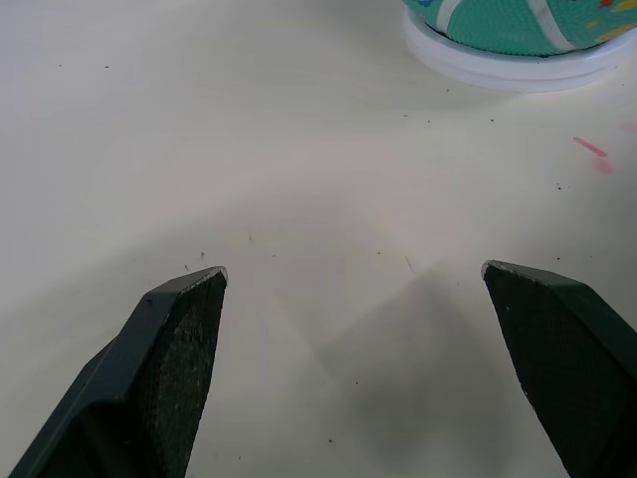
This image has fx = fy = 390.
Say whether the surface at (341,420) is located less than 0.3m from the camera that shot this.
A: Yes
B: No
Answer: A
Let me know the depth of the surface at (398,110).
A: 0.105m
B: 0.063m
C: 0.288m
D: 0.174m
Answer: D
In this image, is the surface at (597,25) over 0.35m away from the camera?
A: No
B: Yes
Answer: A
